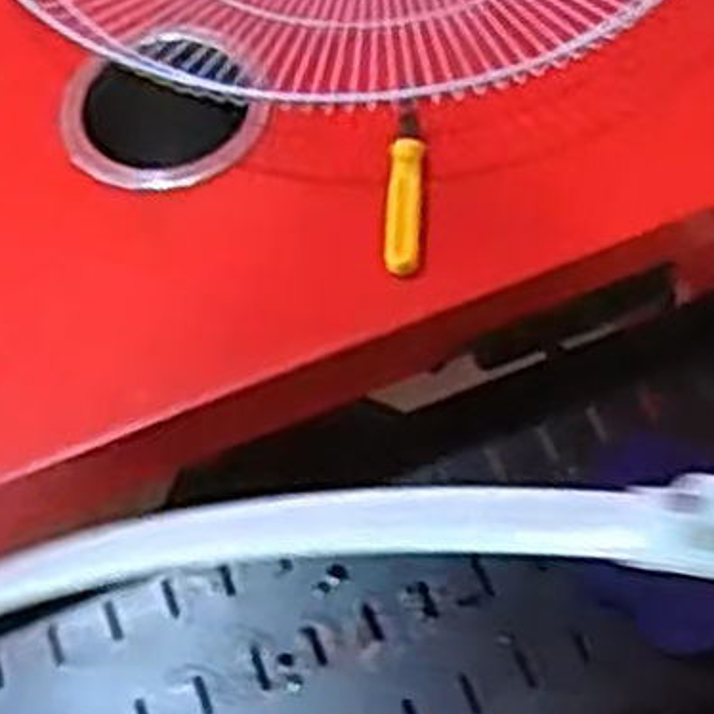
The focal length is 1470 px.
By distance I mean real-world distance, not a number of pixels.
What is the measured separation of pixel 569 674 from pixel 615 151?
29.1 cm

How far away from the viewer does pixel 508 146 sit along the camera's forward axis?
2.716 feet

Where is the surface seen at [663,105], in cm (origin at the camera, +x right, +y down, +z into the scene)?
(17.5, -14.4, 82.4)

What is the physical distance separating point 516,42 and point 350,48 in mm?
96

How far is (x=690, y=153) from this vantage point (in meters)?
0.809

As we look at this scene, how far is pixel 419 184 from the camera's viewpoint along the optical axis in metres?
0.795

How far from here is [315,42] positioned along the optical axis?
0.853 meters

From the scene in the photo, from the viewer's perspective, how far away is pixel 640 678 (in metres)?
0.774

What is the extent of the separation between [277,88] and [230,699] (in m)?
0.335

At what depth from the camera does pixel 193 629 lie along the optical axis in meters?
0.814

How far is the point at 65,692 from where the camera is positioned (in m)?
0.802

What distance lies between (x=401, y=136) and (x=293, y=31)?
0.099 m

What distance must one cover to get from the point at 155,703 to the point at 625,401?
31.4cm

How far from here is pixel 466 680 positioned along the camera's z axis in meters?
0.786

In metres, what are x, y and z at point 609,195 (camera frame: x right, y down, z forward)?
(0.141, -0.090, 0.809)

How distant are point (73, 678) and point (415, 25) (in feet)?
1.356

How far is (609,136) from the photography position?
824mm

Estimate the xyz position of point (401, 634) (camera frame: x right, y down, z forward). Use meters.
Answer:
(0.025, 0.151, 0.803)
